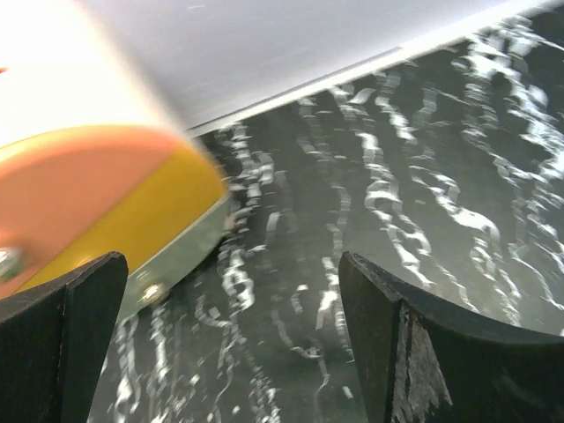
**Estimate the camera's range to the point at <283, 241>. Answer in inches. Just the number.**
14.9

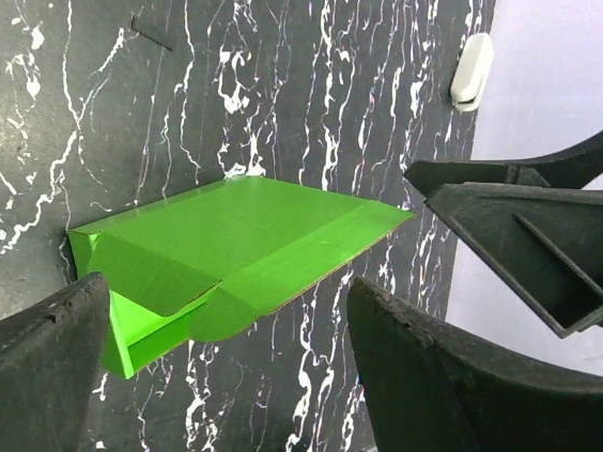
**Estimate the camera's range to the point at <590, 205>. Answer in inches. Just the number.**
8.4

